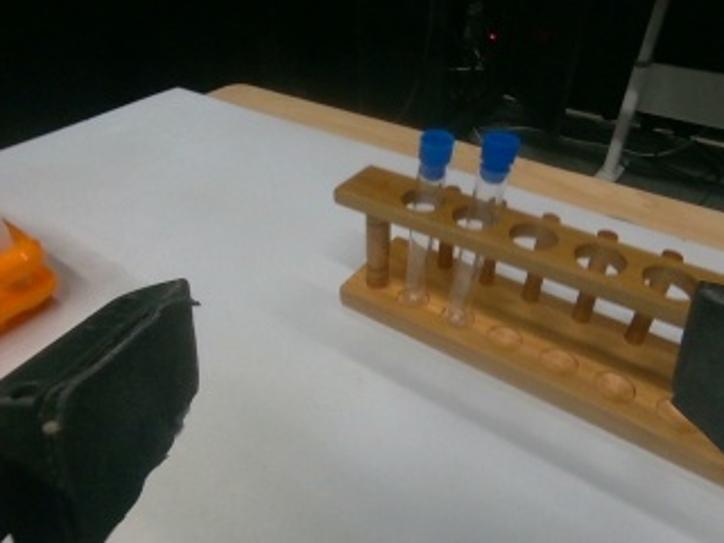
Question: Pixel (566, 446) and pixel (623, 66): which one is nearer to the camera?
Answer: pixel (566, 446)

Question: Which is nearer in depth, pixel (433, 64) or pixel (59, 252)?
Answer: pixel (59, 252)

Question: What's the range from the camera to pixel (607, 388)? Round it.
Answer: 10 in

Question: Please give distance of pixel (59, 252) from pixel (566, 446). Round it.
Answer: 14 in

